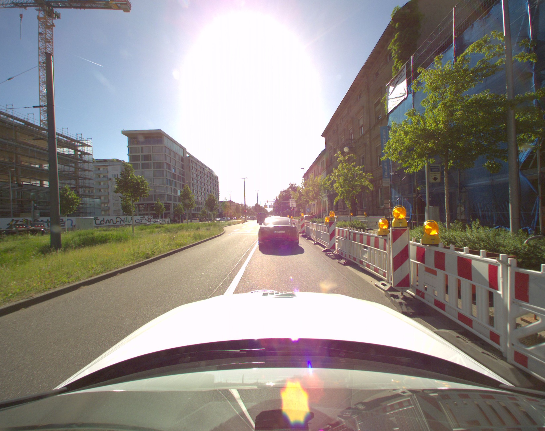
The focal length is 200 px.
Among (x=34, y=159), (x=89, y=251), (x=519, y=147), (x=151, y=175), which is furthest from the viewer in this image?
(x=151, y=175)

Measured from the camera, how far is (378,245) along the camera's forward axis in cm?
462

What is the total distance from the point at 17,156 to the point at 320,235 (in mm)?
57493

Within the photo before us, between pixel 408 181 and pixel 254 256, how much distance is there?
1273 centimetres

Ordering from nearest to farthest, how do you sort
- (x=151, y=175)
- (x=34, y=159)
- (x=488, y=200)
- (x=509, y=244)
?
(x=509, y=244)
(x=488, y=200)
(x=34, y=159)
(x=151, y=175)

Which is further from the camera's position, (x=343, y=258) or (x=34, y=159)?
(x=34, y=159)

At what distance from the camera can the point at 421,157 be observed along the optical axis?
23.7ft

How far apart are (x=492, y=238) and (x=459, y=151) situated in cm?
288

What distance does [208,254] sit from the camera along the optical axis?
8.08 meters

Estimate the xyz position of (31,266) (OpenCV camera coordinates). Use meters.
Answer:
(-7.42, 1.55, 6.19)

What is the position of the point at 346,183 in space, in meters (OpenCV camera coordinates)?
(5.21, -2.23, 15.19)

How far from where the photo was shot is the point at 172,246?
919 cm

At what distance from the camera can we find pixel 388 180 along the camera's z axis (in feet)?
45.3

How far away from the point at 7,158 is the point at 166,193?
43.1 metres

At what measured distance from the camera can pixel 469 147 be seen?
6.39 m

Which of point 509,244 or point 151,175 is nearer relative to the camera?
point 509,244

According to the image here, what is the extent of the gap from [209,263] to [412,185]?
38.2 ft

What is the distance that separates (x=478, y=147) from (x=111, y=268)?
444 inches

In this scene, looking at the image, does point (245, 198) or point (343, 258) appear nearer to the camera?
point (343, 258)

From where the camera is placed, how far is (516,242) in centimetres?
486

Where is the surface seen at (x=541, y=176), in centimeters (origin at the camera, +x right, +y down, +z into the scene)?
(900, -125, 692)

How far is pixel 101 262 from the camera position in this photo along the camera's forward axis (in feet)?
21.4

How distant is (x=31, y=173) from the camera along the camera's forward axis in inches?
1612
